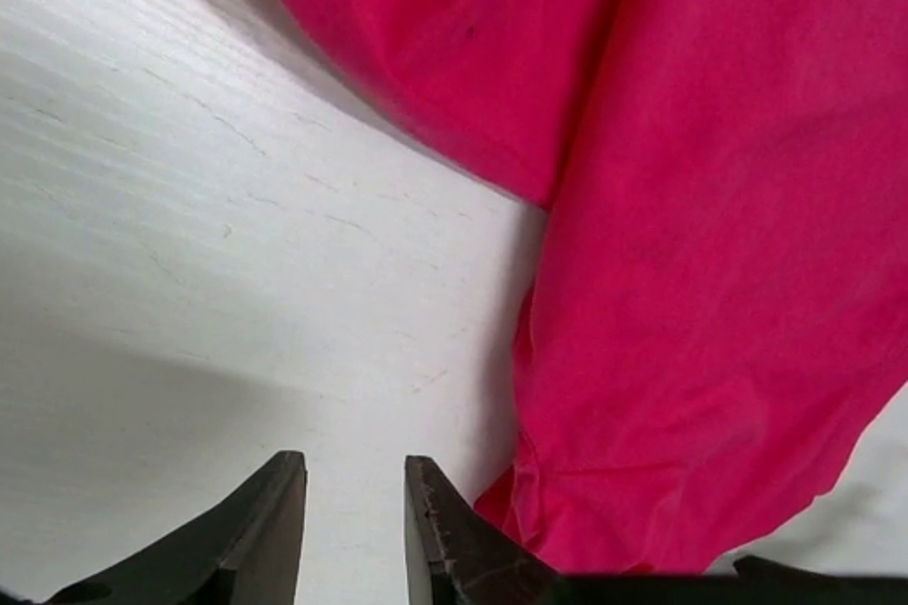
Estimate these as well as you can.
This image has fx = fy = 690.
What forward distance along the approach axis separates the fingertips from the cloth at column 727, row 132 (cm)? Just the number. 10
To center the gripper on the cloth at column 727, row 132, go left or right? right
